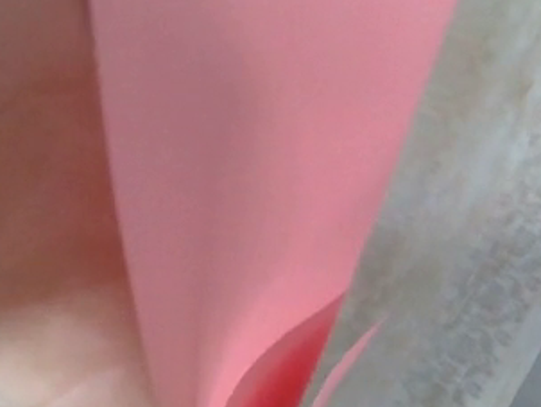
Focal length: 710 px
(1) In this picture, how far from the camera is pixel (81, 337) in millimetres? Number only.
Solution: 114
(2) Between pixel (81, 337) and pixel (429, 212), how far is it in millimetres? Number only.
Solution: 135
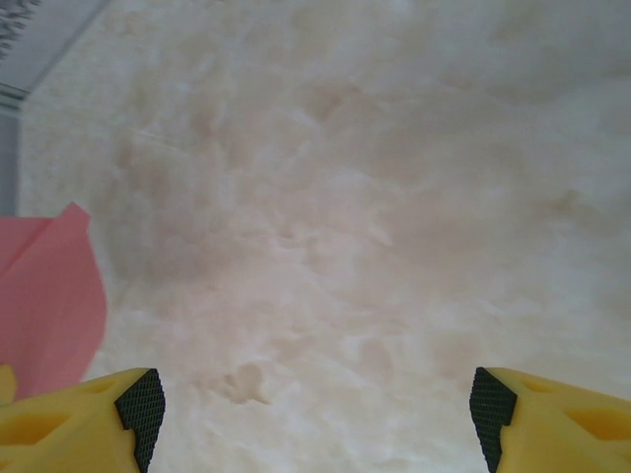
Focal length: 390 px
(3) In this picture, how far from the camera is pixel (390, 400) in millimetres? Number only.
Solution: 202
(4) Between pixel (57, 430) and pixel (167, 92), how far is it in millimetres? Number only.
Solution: 355
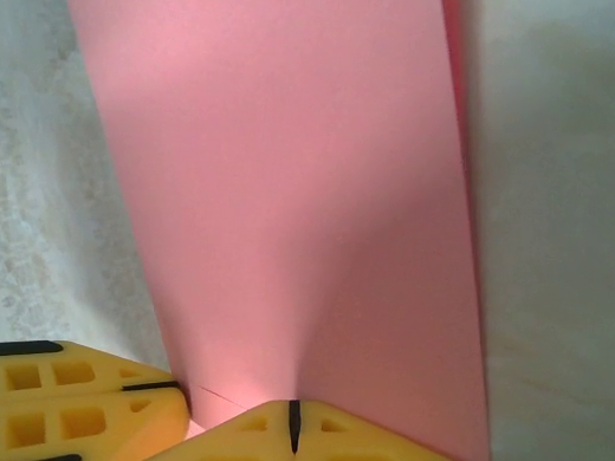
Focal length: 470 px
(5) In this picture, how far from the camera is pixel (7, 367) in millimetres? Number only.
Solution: 117
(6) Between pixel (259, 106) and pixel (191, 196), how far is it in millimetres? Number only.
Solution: 32
